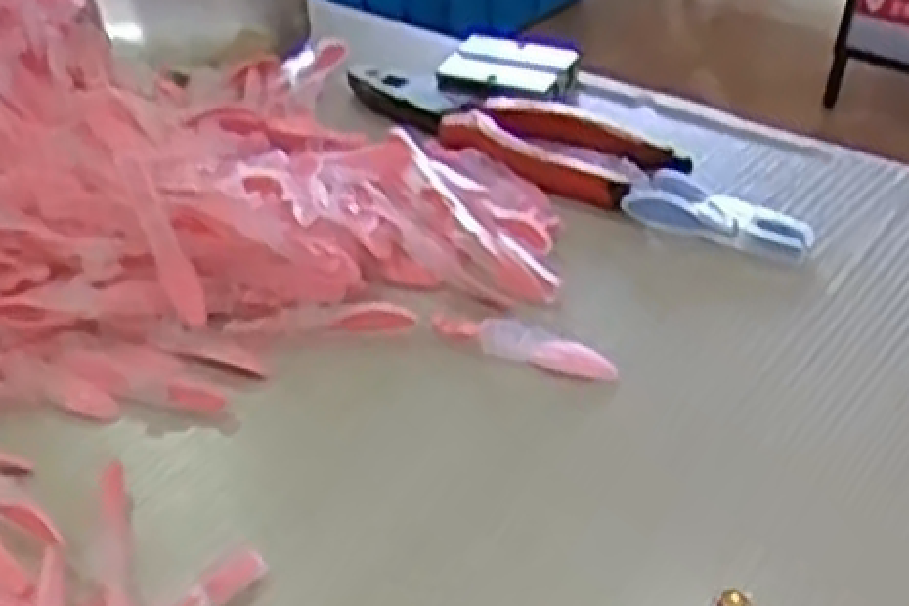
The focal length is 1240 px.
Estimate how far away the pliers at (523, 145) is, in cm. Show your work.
Edges: (351, 71), (632, 187)
Actual size parallel to the image plane ~ 14.8 cm
Size in pixels = sqrt((632 - 351)**2 + (187 - 71)**2) = 304 px
Distance from the camera = focal length * actual size / size in pixels = 1240 * 14.8 / 304 = 60.4 cm
